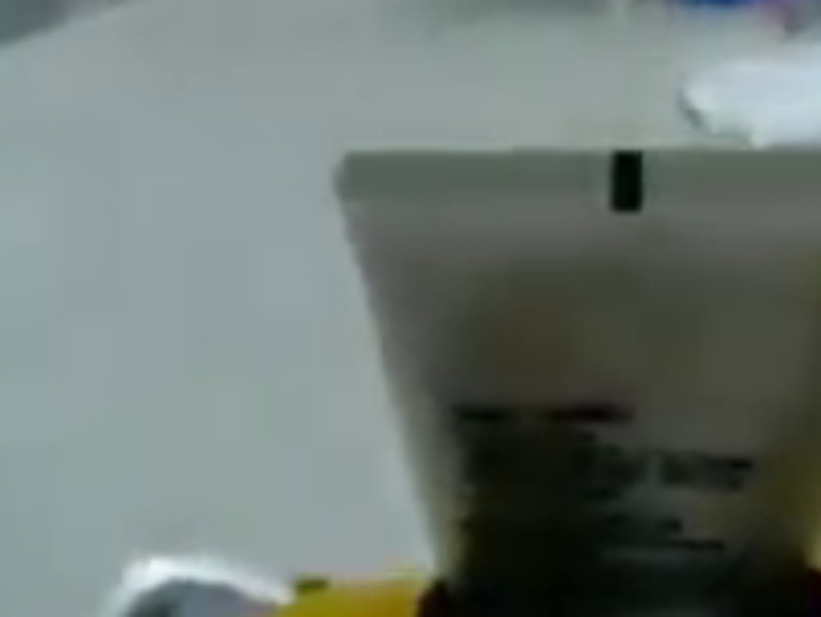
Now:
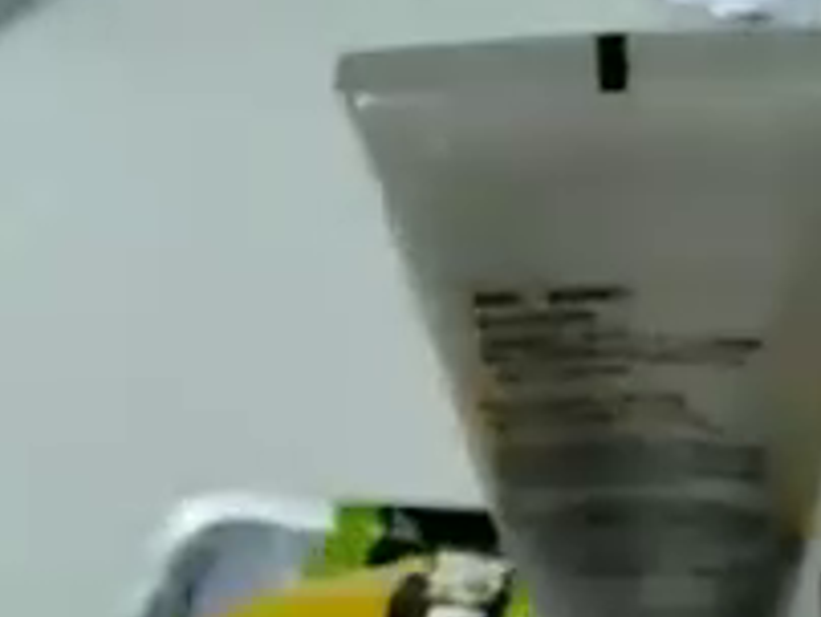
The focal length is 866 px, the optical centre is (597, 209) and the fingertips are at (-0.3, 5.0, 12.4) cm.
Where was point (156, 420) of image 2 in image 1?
[126, 465]
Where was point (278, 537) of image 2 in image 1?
[240, 604]
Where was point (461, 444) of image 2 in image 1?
[432, 535]
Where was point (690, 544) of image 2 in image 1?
out of view
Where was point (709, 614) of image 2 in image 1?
out of view
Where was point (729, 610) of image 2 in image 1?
out of view
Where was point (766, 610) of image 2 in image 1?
out of view
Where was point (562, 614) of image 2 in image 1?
out of view
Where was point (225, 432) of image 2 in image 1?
[193, 485]
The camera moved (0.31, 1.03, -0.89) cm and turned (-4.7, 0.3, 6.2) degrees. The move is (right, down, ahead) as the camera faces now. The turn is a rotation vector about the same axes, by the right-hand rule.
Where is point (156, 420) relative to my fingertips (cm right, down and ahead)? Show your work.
In image 1: (126, 465)
Lens distortion: too large to triangulate
Estimated depth: about 30.6 cm
Right of the camera: about -17.6 cm
Down from the camera: about 8.4 cm
From the fingertips = (right, down, depth) - fingertips = (-17.6, 8.4, 30.6) - (-0.3, 5.0, 12.4) = (-17.3, 3.4, 18.2) cm
Between the fingers? no
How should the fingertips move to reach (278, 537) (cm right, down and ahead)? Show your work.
In image 1: (240, 604)
Lens distortion: too large to triangulate
Estimated depth: about 25.3 cm
Right of the camera: about -10.4 cm
Down from the camera: about 10.7 cm
From the fingertips = (right, down, depth) - fingertips = (-10.4, 10.7, 25.3) - (-0.3, 5.0, 12.4) = (-10.1, 5.7, 12.9) cm
Between the fingers? no
